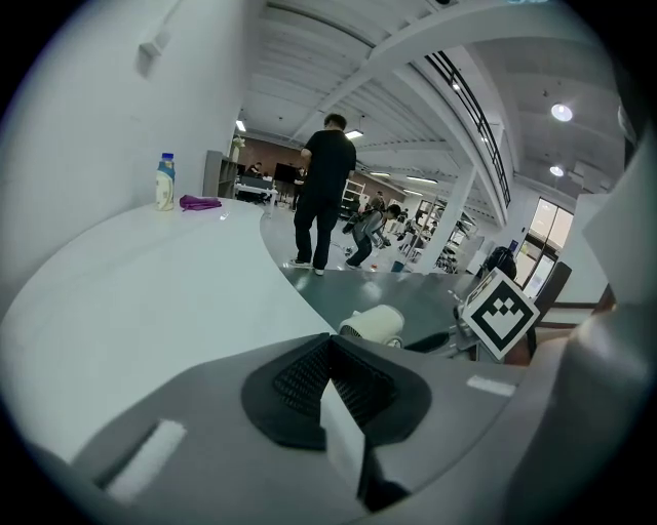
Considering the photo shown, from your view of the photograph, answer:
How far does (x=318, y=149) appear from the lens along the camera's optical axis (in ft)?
4.21

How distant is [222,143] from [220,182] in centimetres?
56.6

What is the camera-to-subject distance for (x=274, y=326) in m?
0.20

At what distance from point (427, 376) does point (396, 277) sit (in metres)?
2.80

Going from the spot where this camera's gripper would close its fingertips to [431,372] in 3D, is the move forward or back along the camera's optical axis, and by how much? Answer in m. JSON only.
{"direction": "back", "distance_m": 0.059}

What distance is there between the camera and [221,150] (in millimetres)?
1295

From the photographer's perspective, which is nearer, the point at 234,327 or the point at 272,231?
the point at 234,327

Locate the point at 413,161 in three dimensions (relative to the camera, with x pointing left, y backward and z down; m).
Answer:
(-2.430, -3.614, -2.757)

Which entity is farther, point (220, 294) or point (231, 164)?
point (231, 164)

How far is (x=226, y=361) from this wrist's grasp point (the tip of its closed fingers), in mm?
76

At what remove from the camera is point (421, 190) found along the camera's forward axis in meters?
4.69

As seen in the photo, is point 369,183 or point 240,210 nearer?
point 240,210

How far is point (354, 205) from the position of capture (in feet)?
18.33

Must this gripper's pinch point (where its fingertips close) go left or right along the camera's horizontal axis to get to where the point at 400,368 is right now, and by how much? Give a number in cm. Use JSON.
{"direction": "right", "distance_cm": 2.5}

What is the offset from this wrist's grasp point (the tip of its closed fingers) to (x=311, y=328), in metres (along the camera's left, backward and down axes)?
(0.030, -0.102, 0.048)

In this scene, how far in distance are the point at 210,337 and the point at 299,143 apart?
634.4 centimetres

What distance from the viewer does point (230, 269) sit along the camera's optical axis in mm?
265

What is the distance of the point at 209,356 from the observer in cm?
12.8

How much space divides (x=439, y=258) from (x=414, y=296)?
190.3 cm

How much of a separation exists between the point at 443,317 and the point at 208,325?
2.51 meters

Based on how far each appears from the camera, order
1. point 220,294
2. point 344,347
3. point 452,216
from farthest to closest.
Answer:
point 452,216 > point 220,294 > point 344,347

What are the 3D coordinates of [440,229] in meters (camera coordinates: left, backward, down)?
(-2.275, -2.661, -0.595)

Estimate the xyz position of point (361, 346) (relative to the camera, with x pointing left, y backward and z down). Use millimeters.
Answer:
(-21, -84, 52)

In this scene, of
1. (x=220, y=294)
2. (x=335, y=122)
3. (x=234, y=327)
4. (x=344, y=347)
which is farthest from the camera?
(x=335, y=122)

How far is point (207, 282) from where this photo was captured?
0.22 meters

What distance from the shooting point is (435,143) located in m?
2.27

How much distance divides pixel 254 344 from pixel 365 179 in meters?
5.99
